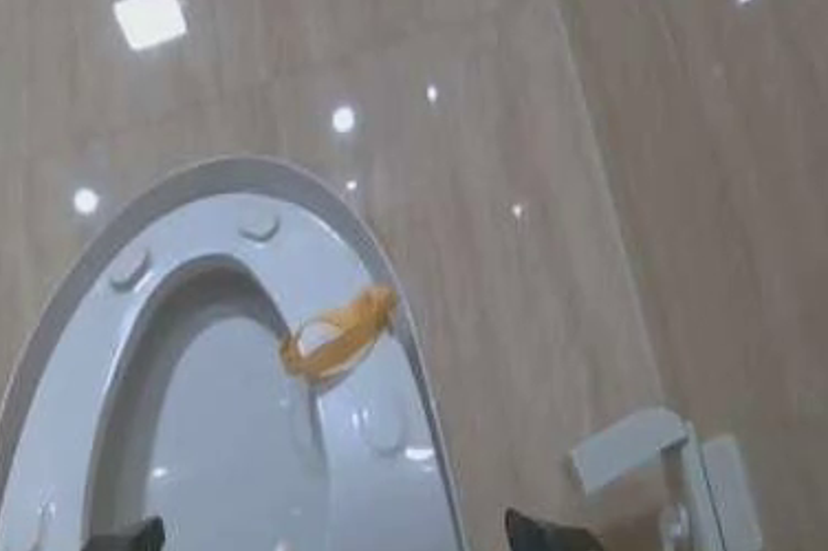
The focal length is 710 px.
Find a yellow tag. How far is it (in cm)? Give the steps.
Pixel: (355, 325)
Opposite edges: (285, 369), (396, 306)
Span in the image = sqrt((396 - 285)**2 + (369 - 306)**2) = 128 px
True span ~ 9.6 cm
Distance from the camera = focal length * true span / span in the image = 710 * 9.6 / 128 = 53.2 cm
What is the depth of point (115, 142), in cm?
104.1
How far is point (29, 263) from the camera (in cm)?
101.3
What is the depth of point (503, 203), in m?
0.909
